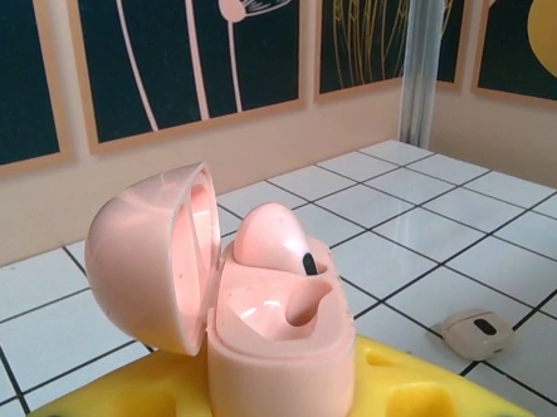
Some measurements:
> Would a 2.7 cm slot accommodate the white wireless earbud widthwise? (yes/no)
Yes.
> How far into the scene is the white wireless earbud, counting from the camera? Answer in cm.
That's 8.6 cm.
